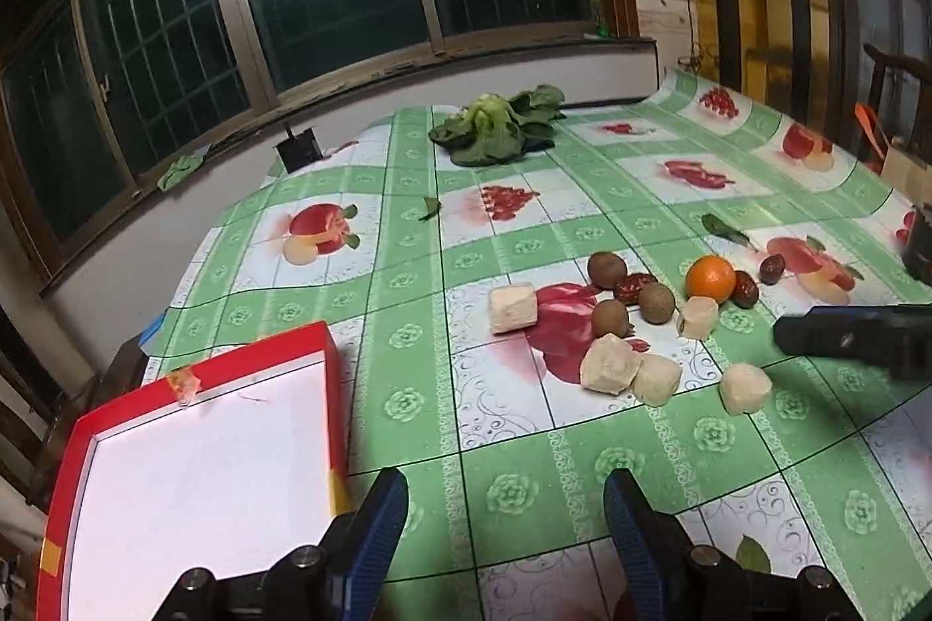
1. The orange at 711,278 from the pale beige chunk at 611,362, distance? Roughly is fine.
Looks like 4 in.
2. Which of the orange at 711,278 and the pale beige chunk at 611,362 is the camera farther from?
My answer is the orange.
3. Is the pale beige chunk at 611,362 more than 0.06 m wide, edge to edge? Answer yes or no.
no
